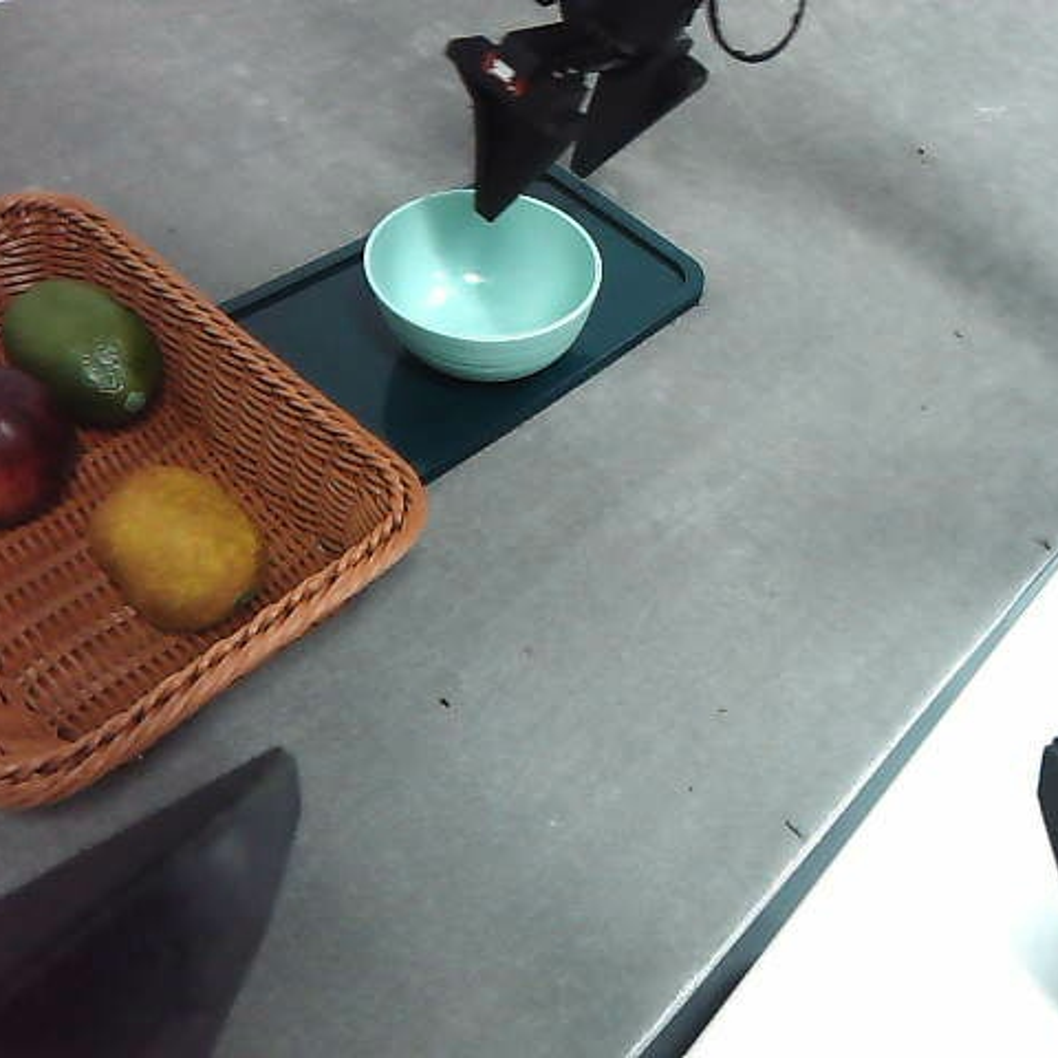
Operator: The dark rectangular plate or the wicker basket, farther from camera?
Robot: the dark rectangular plate
Operator: Would a 20mm slot accommodate the green fruit widthwise?
Robot: no
Operator: What's the physical length of the green fruit?
Robot: approx. 76mm
